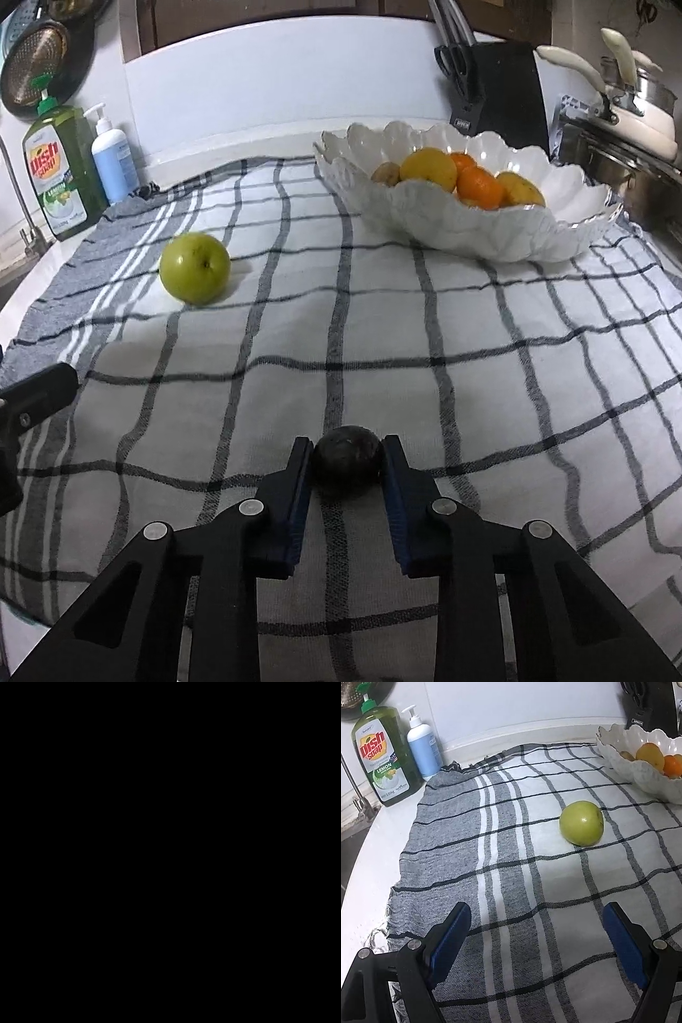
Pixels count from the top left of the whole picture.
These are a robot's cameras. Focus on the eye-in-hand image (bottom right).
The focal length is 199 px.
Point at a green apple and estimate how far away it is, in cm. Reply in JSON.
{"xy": [582, 823], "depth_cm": 18.9}
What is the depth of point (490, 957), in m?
0.145
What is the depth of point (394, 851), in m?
0.248
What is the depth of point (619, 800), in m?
0.269
